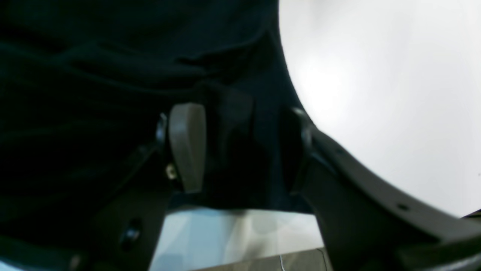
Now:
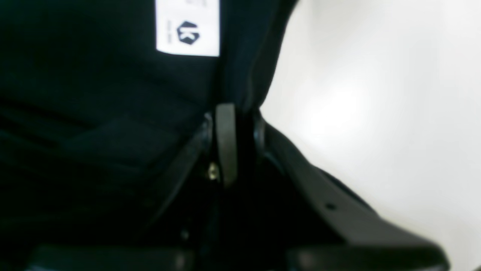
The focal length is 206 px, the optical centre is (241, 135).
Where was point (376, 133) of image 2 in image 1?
[364, 72]
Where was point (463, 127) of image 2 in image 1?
[439, 72]
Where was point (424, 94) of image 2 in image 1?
[408, 39]
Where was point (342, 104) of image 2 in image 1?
[335, 43]
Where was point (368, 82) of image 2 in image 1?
[359, 23]
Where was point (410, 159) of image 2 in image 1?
[393, 98]
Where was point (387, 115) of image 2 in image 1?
[374, 56]
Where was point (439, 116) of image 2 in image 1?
[419, 60]
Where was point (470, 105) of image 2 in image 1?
[446, 52]
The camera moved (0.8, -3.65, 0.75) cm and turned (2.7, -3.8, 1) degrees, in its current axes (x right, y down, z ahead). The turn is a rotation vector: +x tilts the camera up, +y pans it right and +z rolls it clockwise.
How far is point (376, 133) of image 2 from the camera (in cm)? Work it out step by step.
In image 1: (364, 72)
Lens distortion: small
Corrected for the turn = (364, 72) rotated by (-2.7, 3.8, -1) degrees = (380, 78)
Shift in y = 78 - 133 = -55 px
Pixels from centre = 78 - 135 = -57 px
Depth = (focal length * move down - pixels from centre * move ahead) / shift = (206 * (-3.65) - (-57) * 0.75) / (-55) = (-751.9 - (-42.75)) / (-55) = -709.15 / (-55) = 12.9 cm
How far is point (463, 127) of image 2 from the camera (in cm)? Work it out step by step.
In image 1: (439, 72)
Lens distortion: small
Corrected for the turn = (439, 72) rotated by (-2.7, 3.8, -1) degrees = (463, 75)
Shift in y = 75 - 127 = -52 px
Pixels from centre = 75 - 135 = -60 px
Depth = (focal length * move down - pixels from centre * move ahead) / shift = (206 * (-3.65) - (-60) * 0.75) / (-52) = (-751.9 - (-45)) / (-52) = -706.9 / (-52) = 13.6 cm
